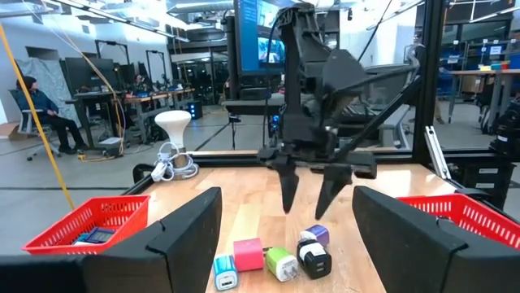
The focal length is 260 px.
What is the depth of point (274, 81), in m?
1.31
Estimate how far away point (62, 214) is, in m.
2.30
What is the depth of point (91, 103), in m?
3.91
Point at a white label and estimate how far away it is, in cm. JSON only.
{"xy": [490, 170], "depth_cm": 70.3}
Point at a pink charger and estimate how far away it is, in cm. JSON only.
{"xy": [248, 248], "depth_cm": 36.8}
